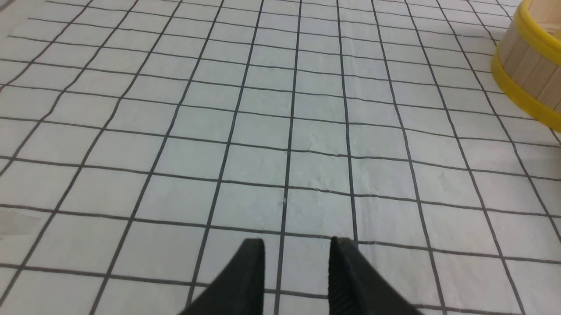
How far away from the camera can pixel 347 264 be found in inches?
3.76

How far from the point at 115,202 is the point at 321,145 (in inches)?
6.16

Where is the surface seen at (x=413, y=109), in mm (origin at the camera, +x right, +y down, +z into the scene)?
(121, -49, 367)

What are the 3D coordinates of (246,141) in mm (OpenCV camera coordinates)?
(-28, -16, 310)

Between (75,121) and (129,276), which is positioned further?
(75,121)

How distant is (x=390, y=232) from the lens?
0.26 m

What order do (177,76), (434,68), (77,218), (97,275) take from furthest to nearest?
(434,68)
(177,76)
(77,218)
(97,275)

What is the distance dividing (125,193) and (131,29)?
0.748 ft

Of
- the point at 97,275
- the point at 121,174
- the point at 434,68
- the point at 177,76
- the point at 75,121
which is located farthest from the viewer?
the point at 434,68

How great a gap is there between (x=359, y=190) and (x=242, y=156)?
0.09 meters

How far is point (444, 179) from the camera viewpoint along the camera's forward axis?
30.3 cm

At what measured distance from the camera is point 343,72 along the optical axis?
0.40 meters

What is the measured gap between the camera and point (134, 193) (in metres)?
0.26

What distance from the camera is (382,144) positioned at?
0.33 meters

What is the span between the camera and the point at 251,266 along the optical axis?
95mm

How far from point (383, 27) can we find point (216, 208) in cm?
33.6

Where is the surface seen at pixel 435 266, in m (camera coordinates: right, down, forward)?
(0.095, 0.064, 0.246)

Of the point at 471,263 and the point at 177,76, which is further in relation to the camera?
the point at 177,76

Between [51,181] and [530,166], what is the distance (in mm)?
360

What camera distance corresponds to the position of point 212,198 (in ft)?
0.87

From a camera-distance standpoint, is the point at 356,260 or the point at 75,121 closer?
the point at 356,260

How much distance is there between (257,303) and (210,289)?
19 millimetres

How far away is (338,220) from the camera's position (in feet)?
0.87
